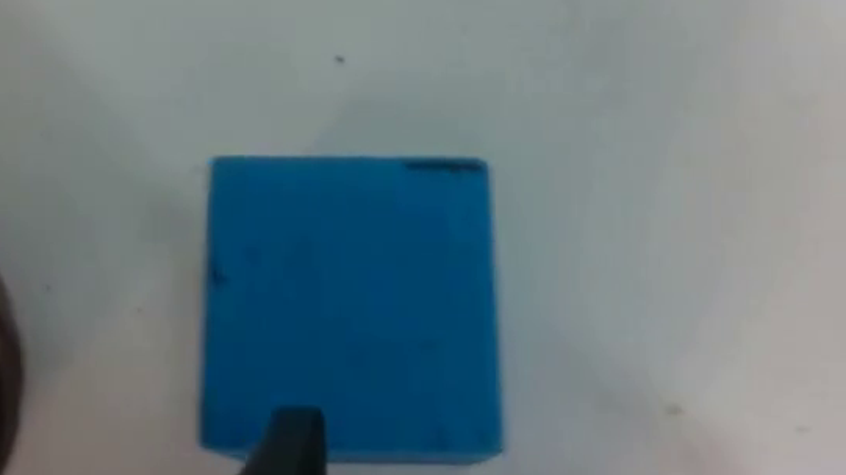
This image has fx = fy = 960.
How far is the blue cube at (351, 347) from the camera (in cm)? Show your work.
Actual size ≈ 5.0 cm
Opposite edges: (351, 459), (353, 158)
Apparent size = √((353 − 351)² + (459 − 158)²) = 301 px
Distance from the camera = focal length × actual size ÷ apparent size = 960 × 5.0 ÷ 301 = 15.9 cm
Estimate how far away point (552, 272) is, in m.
0.205
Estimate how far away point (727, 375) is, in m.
0.197
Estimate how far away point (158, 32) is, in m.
0.226
